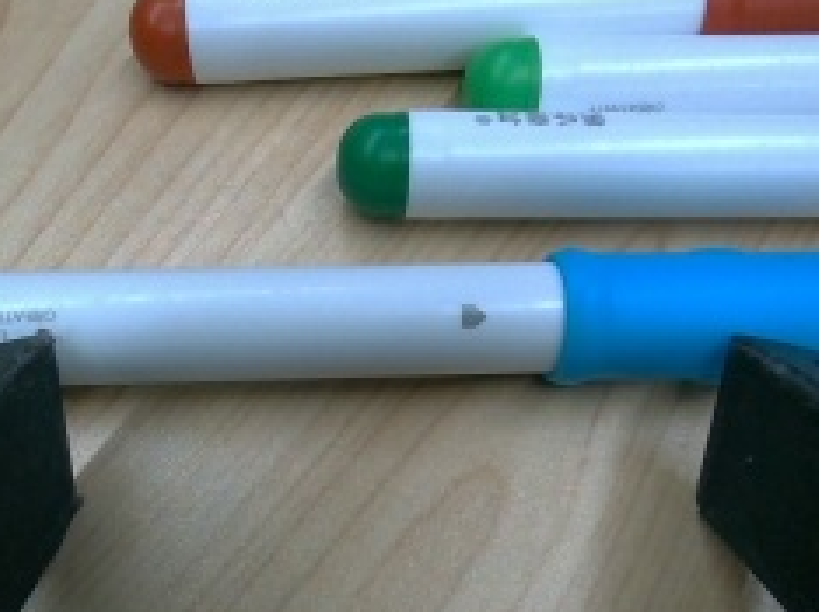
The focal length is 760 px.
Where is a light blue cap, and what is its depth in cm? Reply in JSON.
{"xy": [659, 306], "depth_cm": 9.3}
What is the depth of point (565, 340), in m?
0.093
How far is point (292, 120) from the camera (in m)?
0.125
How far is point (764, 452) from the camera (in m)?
0.079
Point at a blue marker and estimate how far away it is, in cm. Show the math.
Location: (582, 316)
Edge pixels: (386, 267), (386, 375)
Apparent size = 375 - 267 = 108 px
Real size: about 1.4 cm
Distance = focal length * real size / apparent size = 760 * 1.4 / 108 = 9.9 cm
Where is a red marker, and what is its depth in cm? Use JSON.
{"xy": [222, 29], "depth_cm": 11.5}
